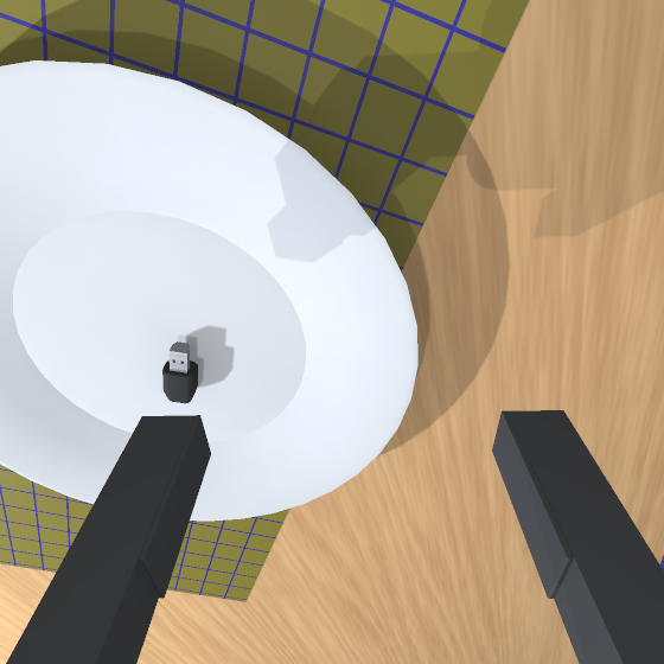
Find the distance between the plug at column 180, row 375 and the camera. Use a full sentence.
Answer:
The distance from the camera to the plug at column 180, row 375 is 19.6 cm.
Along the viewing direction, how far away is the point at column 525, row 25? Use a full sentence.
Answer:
The depth at the point at column 525, row 25 is 13.3 cm.
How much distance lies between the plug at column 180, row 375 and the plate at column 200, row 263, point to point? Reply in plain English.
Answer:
Straight-line distance, the plug at column 180, row 375 to the plate at column 200, row 263: 5.4 cm.
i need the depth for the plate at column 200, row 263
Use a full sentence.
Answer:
In this image, the depth of the plate at column 200, row 263 is roughly 17.6 cm.
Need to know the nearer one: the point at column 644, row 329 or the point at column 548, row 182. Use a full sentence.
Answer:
From the camera's viewpoint, the closer of the point at column 644, row 329 and the point at column 548, row 182 is the point at column 548, row 182.
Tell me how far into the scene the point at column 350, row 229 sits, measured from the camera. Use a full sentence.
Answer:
The distance between the lens and the point at column 350, row 229 is 15.2 cm.
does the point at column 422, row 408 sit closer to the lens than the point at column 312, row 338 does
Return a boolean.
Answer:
False
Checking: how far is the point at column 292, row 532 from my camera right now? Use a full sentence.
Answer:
Seen from the camera, the point at column 292, row 532 lies at a depth of 30.0 cm.
